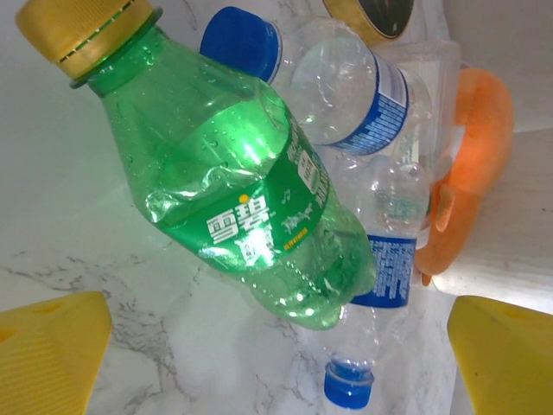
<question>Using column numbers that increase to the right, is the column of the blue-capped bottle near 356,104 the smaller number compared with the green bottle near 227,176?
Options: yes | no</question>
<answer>no</answer>
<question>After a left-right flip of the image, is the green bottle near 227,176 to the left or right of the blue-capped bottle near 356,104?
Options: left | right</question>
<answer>right</answer>
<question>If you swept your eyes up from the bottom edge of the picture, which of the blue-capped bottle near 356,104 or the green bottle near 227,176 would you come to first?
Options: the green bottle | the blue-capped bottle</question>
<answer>the green bottle</answer>
